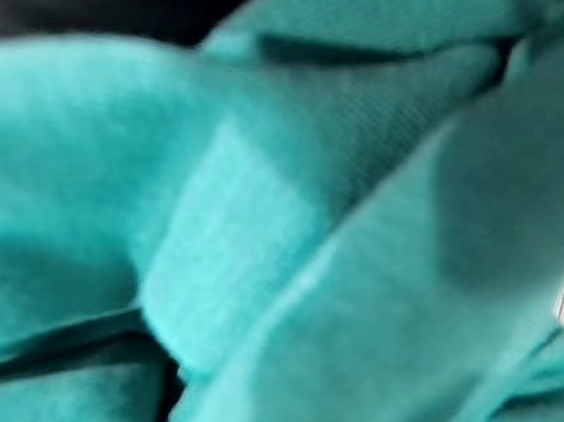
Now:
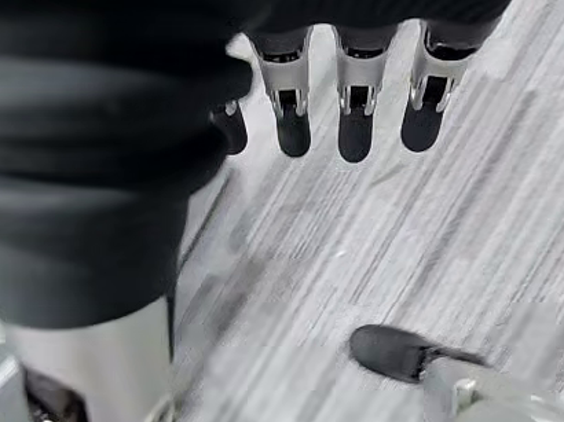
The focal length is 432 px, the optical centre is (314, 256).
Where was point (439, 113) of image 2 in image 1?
moved
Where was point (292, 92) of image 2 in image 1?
moved
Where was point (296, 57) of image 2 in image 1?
moved
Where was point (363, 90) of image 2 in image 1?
moved
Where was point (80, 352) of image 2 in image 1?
moved
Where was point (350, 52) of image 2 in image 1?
moved
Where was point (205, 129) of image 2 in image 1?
on the gripper
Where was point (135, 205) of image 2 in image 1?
on the gripper
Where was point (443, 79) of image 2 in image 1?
moved
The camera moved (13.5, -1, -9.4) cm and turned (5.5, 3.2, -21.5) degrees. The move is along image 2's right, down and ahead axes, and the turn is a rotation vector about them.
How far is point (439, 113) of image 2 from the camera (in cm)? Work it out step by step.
Same point in image 1: it moved, so can't triangulate
Depth by eye ~ 17.0 cm
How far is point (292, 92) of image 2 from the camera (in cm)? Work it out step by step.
Same point in image 1: it moved, so can't triangulate
Depth by eye ~ 16.3 cm
